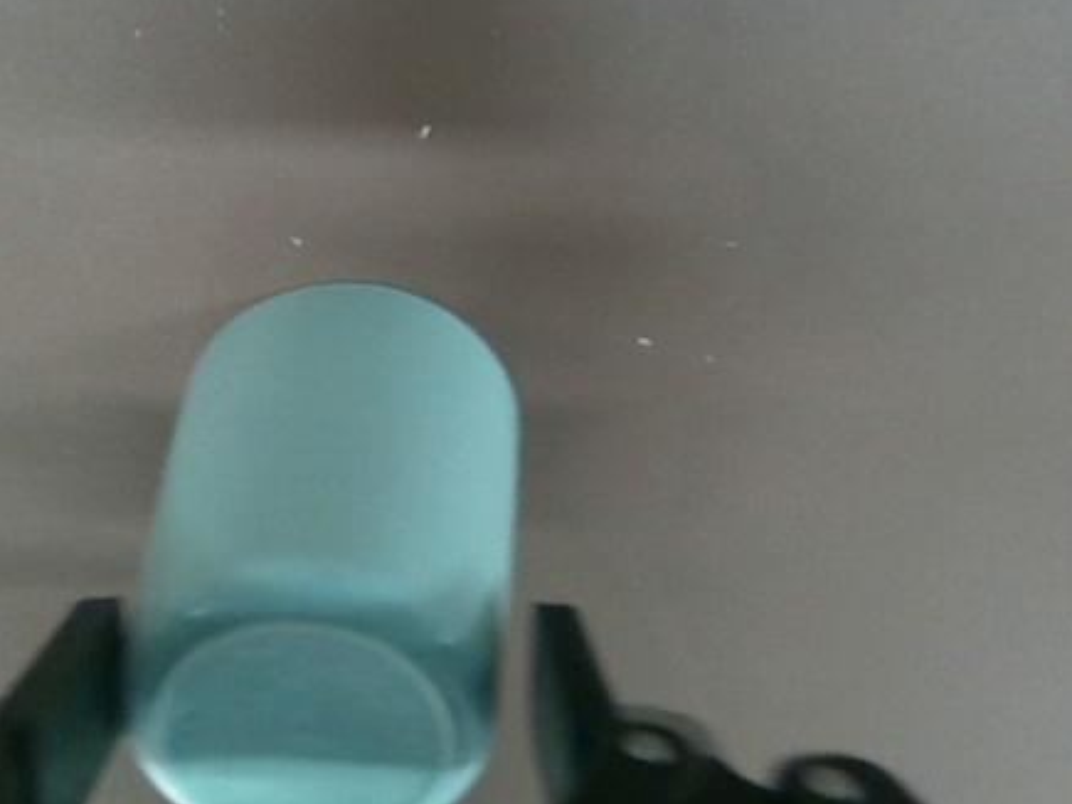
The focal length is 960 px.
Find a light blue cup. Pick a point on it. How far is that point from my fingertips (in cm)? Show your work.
Where the fingertips would meet: at (335, 647), depth ~ 16.4 cm
Light blue cup: at (328, 561), depth ~ 13.0 cm
Forward = object depth - fingertip depth = 13.0 - 16.4 = -3.4 cm
Right of the fingertips ~ 0.1 cm
Down from the fingertips ~ -2.4 cm
Straight-line distance = sqrt(forward**2 + right**2 + down**2) = sqrt((-3.4)**2 + 0.1**2 + (-2.4)**2) = 4.2 cm
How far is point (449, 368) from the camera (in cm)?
18.5
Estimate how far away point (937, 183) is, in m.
0.19
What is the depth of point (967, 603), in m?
0.23
